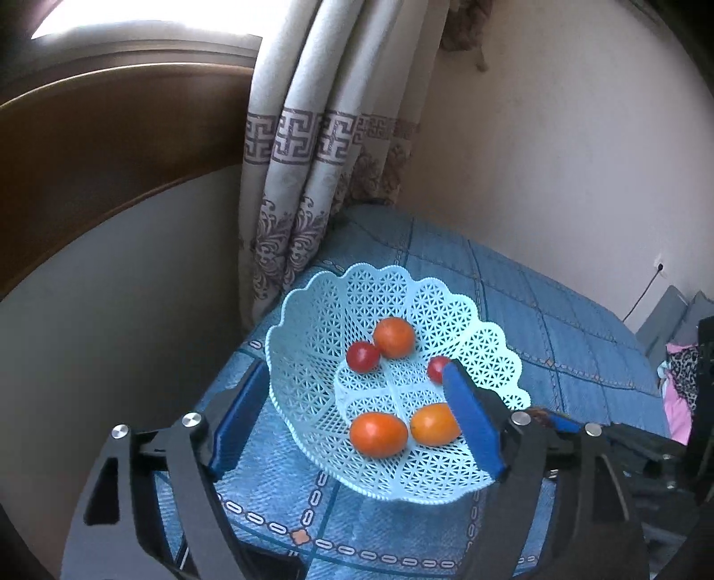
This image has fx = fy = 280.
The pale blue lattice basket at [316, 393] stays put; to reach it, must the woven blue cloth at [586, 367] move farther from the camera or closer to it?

closer

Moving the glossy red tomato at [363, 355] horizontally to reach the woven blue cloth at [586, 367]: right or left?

right

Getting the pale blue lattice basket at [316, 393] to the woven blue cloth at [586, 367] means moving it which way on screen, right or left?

right

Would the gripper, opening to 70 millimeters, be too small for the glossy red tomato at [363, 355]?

No

